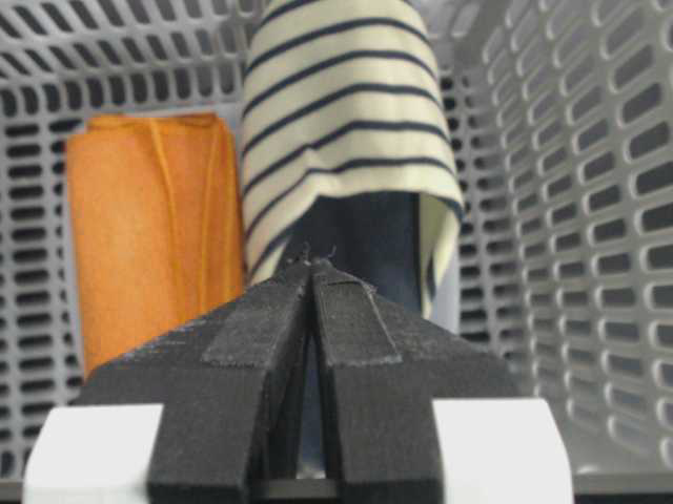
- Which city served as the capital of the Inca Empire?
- Cusco, in present-day Peru.
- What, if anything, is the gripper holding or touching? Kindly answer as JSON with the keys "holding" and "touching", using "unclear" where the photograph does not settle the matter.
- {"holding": "nothing clearly visible", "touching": "unclear"}
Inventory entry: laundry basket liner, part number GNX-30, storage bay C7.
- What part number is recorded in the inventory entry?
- The recorded part number is GNX-30.
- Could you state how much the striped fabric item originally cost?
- The price of the striped fabric item cannot be determined from the photograph.
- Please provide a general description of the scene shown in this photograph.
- The photograph looks into a grey plastic basket with slotted sides, which contains a folded orange cloth and a cream fabric item with dark stripes. The striped fabric is folded over, revealing a dark area beneath it. A pair of dark gripper jaws with white sections extends into view from the lower edge.
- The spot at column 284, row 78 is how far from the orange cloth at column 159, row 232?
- 101 mm
